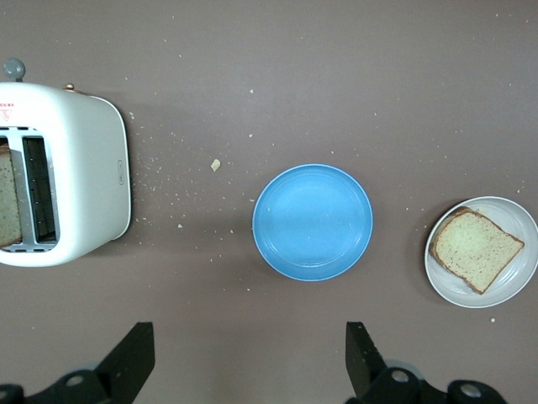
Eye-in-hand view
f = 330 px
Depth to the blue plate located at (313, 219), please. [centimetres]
55.3 centimetres

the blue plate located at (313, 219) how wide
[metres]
0.198 metres

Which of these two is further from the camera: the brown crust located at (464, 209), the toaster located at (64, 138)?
the brown crust

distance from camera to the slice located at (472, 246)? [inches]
21.6 inches

